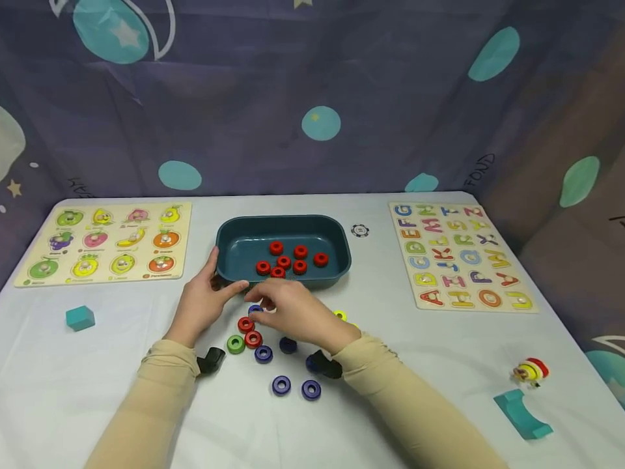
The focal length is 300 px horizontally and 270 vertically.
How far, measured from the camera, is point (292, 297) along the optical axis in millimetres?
394

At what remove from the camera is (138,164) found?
0.616 m

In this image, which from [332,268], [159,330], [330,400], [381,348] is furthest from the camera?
[332,268]

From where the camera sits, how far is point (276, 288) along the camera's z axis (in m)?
0.409

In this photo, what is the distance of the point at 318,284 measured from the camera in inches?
22.46

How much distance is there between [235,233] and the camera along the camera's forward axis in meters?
0.645

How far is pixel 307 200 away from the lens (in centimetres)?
80.6

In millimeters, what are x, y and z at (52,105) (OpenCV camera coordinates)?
(-440, -245, 481)

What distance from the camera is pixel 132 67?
1.510ft

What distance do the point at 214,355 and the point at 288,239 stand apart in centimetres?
27.9

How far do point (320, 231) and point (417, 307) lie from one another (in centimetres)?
24.1

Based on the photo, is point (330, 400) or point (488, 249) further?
point (488, 249)

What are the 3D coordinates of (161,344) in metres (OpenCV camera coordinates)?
(-0.207, 0.167, 0.400)

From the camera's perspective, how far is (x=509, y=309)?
582 mm

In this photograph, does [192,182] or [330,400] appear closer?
[330,400]

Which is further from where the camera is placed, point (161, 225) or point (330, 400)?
point (161, 225)

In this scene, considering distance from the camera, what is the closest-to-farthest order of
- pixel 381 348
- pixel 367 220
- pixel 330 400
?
1. pixel 381 348
2. pixel 330 400
3. pixel 367 220

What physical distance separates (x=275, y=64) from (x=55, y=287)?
57.9 cm

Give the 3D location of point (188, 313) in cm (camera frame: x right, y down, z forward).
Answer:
(-17.9, 12.7, 42.6)

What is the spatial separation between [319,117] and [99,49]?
366mm

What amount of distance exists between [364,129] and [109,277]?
58.4cm

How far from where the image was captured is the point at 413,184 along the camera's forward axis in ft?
2.537

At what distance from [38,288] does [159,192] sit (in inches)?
12.19
